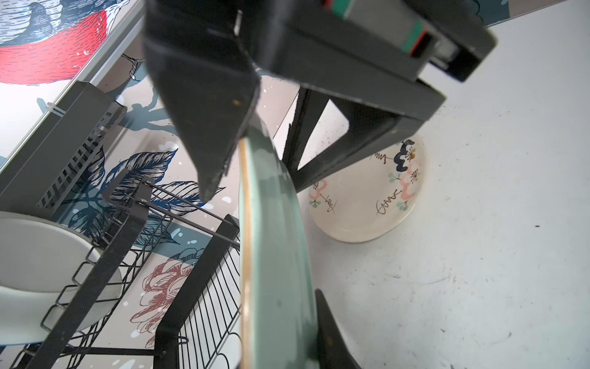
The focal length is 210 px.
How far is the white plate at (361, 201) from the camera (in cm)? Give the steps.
Real size ≈ 17.1 cm
Edge pixels: (316, 224), (425, 171)
Size in pixels = sqrt((425 - 316)^2 + (224 - 171)^2) = 121 px
Distance from the camera = focal length * real size / size in pixels = 210 * 17.1 / 121 = 29.7 cm
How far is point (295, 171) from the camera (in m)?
0.121
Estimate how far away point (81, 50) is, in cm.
43.5
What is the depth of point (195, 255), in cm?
60.7
